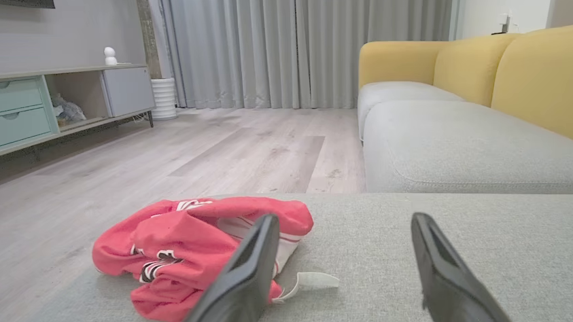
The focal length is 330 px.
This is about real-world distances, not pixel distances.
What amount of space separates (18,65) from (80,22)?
26.62 inches

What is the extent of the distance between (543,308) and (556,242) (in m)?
0.111

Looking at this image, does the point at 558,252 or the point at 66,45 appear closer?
the point at 558,252

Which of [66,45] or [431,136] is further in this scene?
[66,45]

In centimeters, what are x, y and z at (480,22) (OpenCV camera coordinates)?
(152.0, -110.7, 251.3)

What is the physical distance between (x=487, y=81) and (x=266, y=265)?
6.020ft

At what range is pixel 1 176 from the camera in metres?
1.959

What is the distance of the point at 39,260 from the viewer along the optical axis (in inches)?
43.69

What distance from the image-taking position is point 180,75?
4.049 metres

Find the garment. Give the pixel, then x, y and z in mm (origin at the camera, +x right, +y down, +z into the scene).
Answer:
(195,249), at (-63, 62, 239)

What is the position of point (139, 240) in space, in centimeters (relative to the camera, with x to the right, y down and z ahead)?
(-11.2, 6.2, 27.1)

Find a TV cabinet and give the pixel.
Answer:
[12, 111]

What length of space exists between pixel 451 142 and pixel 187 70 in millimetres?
3699

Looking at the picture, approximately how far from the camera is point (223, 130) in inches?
111.55

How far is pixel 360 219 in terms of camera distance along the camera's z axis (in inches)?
15.09

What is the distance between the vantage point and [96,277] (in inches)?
13.72

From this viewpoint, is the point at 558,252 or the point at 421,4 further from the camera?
the point at 421,4

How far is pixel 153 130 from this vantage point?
2.919m

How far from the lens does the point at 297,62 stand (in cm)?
378.8
